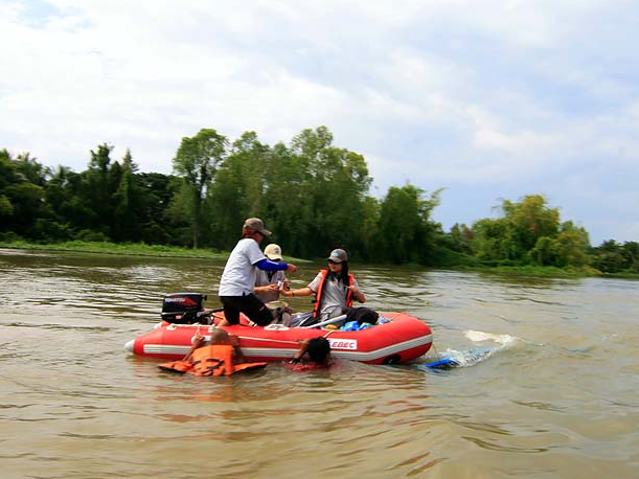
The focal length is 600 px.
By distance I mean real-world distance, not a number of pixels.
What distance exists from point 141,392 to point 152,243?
47.2m

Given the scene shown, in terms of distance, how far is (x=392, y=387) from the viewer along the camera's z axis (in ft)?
19.8

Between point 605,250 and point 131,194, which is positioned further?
point 605,250

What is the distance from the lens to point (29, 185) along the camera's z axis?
153 feet

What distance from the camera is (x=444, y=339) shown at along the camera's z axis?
10.4 m

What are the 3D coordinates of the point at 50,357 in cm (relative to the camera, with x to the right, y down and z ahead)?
(-305, 133, 667)

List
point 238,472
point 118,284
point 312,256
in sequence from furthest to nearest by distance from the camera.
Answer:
point 312,256
point 118,284
point 238,472

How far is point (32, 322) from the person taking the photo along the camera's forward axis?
29.3ft

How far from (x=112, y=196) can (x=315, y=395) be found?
156ft

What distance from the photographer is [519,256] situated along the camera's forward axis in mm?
56130

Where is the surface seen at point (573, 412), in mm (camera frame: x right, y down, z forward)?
(2240, 1532, 5453)

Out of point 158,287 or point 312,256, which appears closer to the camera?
point 158,287

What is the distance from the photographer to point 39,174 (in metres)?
53.2

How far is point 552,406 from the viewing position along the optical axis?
5.65 meters

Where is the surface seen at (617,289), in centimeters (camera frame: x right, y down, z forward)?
(1529, 256, 3181)

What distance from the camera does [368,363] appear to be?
7.20 metres

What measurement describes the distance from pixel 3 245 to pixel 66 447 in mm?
40594

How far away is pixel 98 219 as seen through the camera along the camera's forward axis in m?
49.0

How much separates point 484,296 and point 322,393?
16.2m

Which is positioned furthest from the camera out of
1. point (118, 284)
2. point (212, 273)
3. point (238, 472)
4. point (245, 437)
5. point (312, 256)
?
point (312, 256)

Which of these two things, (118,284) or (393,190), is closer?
(118,284)

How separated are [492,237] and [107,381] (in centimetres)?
5614

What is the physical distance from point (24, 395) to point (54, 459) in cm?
168
